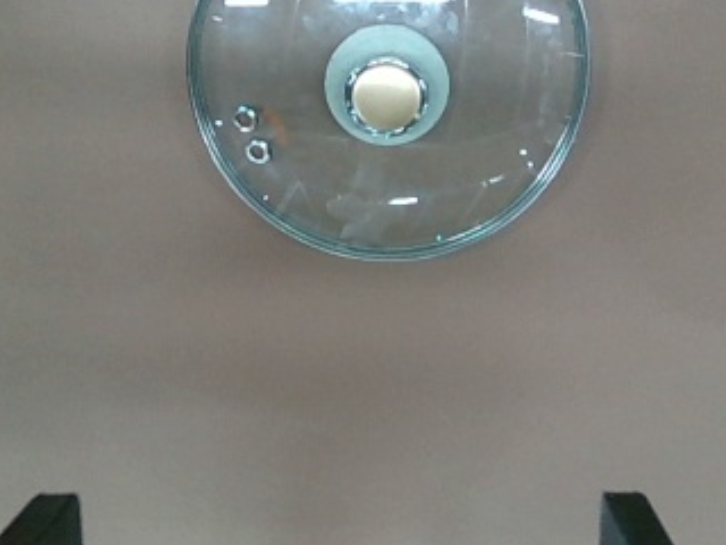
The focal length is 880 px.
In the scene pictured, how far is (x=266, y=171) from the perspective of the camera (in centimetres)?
54.5

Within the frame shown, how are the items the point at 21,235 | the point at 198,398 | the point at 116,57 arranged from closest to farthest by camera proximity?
the point at 116,57 < the point at 21,235 < the point at 198,398

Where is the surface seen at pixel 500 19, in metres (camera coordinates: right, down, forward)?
(0.081, -0.149, 0.504)

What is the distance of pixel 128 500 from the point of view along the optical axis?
0.651m

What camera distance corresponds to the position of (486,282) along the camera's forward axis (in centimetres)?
57.5

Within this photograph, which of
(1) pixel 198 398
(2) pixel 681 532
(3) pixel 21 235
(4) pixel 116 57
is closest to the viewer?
(4) pixel 116 57

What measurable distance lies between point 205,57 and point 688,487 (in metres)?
0.449

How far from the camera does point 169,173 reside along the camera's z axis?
0.548 metres

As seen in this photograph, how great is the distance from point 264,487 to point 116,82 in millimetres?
301

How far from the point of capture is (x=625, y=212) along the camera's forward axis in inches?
21.78

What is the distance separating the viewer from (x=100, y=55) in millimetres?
518

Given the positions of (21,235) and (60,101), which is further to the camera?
(21,235)

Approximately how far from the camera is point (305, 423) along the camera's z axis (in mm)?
622

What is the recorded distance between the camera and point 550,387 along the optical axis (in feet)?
1.991

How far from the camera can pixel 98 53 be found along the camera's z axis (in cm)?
51.8

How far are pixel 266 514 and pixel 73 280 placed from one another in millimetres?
218

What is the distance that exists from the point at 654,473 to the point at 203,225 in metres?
0.361

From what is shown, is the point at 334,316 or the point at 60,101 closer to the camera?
the point at 60,101

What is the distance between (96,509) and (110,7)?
358 millimetres

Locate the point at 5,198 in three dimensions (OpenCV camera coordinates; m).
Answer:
(-0.224, -0.047, 0.557)

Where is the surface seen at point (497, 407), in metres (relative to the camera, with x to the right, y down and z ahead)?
(0.093, 0.092, 0.615)

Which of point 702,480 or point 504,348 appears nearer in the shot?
point 504,348

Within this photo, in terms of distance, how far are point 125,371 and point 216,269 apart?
0.327 feet
